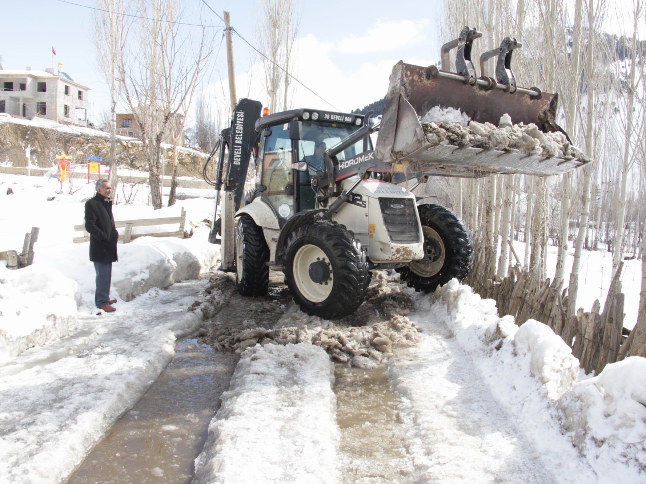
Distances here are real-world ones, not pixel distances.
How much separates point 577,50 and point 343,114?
364 cm

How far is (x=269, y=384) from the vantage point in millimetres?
3446

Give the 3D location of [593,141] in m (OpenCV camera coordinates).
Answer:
(5.00, -1.87, 8.90)

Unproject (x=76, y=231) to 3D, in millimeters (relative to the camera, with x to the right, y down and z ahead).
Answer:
(-5249, -232, 10323)

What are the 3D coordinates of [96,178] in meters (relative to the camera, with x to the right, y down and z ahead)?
(-12.93, -3.66, 27.71)

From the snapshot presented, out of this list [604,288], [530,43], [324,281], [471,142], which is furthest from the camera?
[604,288]

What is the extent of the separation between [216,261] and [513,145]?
675 cm

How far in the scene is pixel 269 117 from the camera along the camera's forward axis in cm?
636

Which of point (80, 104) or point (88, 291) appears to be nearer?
point (88, 291)

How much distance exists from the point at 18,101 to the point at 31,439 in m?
54.3

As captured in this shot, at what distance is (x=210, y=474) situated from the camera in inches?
93.3

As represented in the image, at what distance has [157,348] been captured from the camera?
4228mm

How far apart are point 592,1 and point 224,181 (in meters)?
5.97

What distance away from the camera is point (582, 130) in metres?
6.96

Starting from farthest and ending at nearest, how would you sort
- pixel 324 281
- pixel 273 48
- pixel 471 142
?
pixel 273 48, pixel 324 281, pixel 471 142

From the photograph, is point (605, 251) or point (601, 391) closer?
point (601, 391)

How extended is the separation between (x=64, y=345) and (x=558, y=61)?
23.8 ft

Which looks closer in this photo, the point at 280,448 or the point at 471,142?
the point at 280,448

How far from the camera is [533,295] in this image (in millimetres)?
4741

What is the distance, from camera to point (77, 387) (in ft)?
11.1

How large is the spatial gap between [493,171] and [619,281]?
5.21 feet

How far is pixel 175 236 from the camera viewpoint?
33.0 feet

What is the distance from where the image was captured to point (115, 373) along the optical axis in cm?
364
